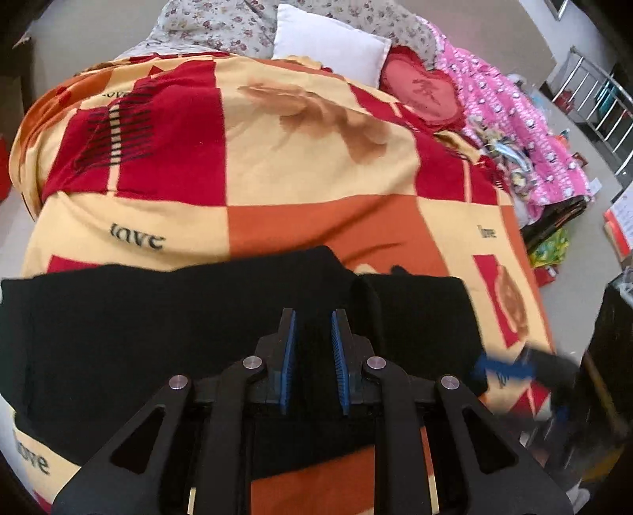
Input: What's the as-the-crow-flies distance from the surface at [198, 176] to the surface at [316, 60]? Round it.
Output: Around 59 cm.
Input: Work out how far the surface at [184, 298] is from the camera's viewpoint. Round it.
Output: Around 14 cm.
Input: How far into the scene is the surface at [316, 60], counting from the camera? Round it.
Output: Around 53 cm.
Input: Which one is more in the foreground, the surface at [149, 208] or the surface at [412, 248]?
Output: The surface at [149, 208].
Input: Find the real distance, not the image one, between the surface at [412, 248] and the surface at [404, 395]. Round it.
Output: Around 23 cm.
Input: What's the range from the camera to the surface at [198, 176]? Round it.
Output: Around 21 cm.
